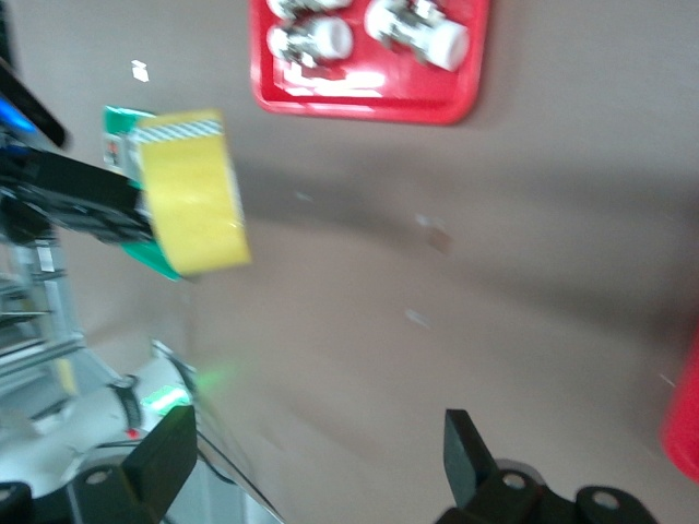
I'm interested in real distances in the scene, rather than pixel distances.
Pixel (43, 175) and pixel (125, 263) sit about 31.2 in from each other.
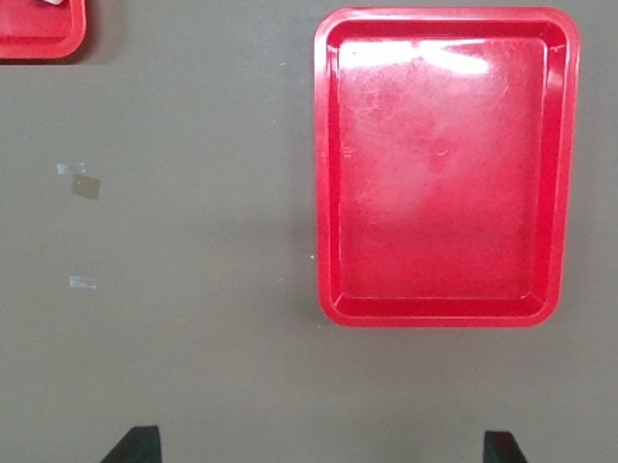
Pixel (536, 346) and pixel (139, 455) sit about 22.4 in from each other.
